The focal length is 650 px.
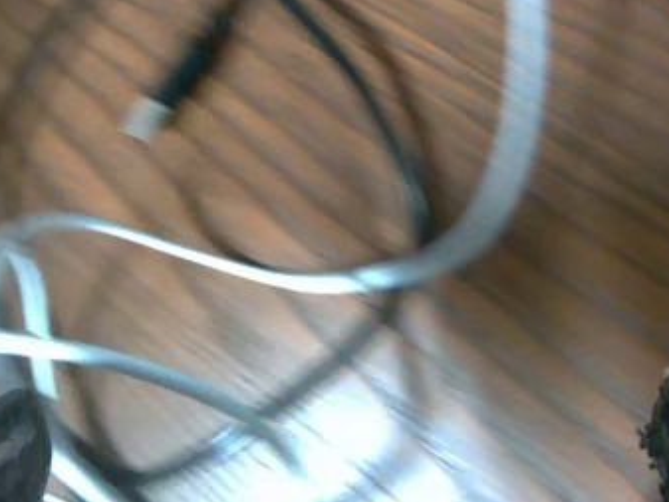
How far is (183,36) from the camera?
0.636 feet

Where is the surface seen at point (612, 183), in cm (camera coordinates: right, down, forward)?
(6.3, -1.5, 14.4)

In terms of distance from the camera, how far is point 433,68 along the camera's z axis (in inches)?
6.39

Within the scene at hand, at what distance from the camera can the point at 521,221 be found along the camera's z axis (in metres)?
0.152

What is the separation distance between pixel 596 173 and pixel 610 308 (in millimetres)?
30

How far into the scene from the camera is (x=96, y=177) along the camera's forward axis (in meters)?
0.204

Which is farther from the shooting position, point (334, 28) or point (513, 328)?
point (334, 28)

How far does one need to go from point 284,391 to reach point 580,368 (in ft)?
0.244

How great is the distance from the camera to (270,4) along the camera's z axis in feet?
0.599

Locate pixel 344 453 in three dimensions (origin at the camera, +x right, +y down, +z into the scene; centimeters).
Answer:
(0.3, 5.1, 16.5)

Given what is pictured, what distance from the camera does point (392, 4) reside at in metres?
0.168

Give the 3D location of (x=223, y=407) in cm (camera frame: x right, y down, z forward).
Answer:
(-3.1, 4.3, 18.0)

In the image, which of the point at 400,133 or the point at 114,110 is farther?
the point at 114,110

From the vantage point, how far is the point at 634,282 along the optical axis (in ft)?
0.464

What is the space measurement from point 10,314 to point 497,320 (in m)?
0.158

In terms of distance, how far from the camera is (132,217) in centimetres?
19.7

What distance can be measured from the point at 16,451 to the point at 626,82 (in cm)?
13.9

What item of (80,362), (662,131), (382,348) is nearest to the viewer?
(662,131)

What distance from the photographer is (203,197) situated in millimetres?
187

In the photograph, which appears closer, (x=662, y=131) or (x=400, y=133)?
(x=662, y=131)

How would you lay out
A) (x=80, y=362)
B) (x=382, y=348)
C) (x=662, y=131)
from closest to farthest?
(x=662, y=131), (x=382, y=348), (x=80, y=362)

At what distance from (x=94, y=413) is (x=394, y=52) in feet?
0.453
